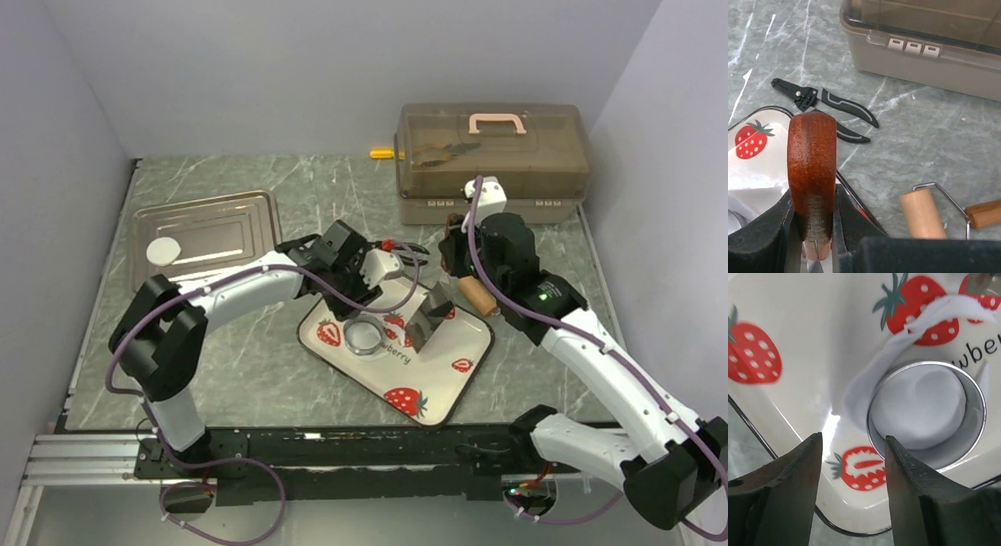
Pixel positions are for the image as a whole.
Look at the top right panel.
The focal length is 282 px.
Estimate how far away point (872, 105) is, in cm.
41.8
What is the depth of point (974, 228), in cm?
33.7
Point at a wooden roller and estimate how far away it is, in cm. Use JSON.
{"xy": [922, 211], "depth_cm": 33.5}
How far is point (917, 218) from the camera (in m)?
0.337
